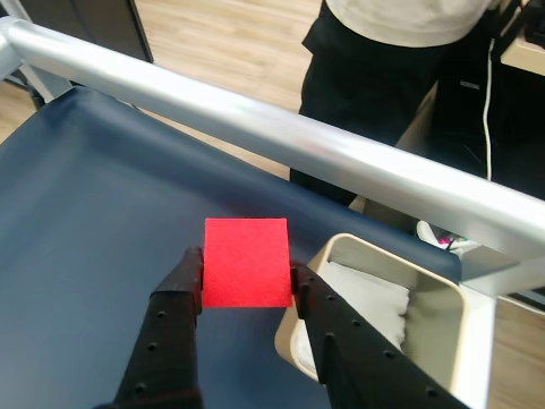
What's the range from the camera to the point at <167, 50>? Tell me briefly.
The depth is 58.5 inches.

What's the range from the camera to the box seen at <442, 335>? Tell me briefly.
The depth is 6.7 inches.

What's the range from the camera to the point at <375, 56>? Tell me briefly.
The depth is 18.5 inches.

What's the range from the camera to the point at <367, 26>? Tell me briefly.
The depth is 17.3 inches.

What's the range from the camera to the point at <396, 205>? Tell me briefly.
The depth is 7.6 inches.

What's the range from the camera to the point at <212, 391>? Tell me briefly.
The depth is 7.9 inches.

